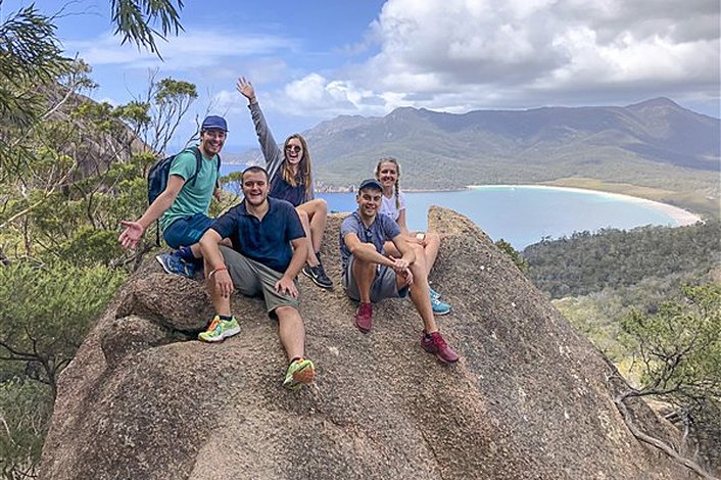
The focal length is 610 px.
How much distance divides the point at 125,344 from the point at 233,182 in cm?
1701

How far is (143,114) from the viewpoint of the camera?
2108 cm

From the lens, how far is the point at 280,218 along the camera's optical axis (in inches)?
225

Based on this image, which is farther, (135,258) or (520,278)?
(135,258)

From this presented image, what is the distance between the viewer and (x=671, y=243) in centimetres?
7862

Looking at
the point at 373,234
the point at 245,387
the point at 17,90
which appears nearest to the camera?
the point at 245,387

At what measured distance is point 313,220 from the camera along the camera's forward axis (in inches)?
275

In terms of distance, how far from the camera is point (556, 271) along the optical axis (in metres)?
76.7

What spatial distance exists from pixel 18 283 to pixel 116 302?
619cm

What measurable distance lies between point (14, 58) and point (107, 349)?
510 cm

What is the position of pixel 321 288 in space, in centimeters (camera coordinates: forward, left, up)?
(689, 44, -55)

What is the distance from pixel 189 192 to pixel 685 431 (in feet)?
25.2

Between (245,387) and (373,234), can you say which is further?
(373,234)

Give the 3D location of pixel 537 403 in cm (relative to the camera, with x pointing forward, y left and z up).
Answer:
(658, -191, -177)

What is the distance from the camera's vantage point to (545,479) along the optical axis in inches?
234

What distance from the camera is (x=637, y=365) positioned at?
16.5 metres

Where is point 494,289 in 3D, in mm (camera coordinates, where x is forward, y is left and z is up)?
(7816, -1718, -634)

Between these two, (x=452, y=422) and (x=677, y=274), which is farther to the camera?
(x=677, y=274)

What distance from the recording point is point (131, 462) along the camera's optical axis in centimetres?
466

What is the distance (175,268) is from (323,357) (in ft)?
6.69

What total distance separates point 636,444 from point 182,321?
5.47m

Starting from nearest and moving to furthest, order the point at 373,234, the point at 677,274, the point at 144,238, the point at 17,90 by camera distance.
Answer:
1. the point at 373,234
2. the point at 17,90
3. the point at 144,238
4. the point at 677,274

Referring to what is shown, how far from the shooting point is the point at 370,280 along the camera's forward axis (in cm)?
622
